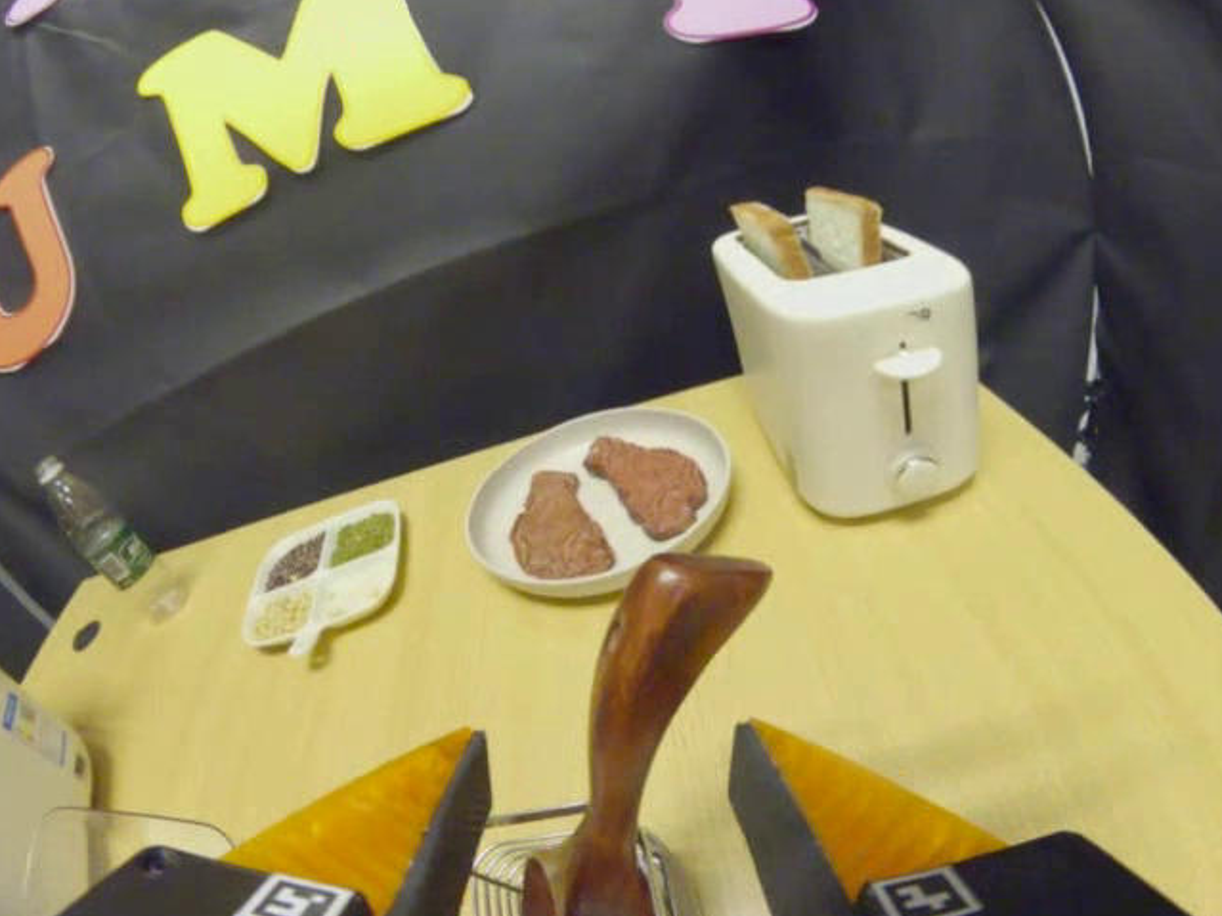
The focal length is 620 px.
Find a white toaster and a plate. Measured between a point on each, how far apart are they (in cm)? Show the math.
White toaster: at (851, 335), depth: about 28.1 cm
Plate: at (674, 431), depth: about 49.2 cm
Offset in the image plane: about 7.3 cm
Depth offset = 49.2 - 28.1 = 21.1 cm
Straight-line distance = sqrt(offset in the image plane^2 + depth offset^2) = sqrt(7.3^2 + 21.1^2) = 22.3 cm
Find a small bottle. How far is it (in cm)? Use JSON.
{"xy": [96, 526], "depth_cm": 46.8}
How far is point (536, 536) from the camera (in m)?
0.450
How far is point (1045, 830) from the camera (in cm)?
16.8
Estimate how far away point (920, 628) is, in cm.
28.5
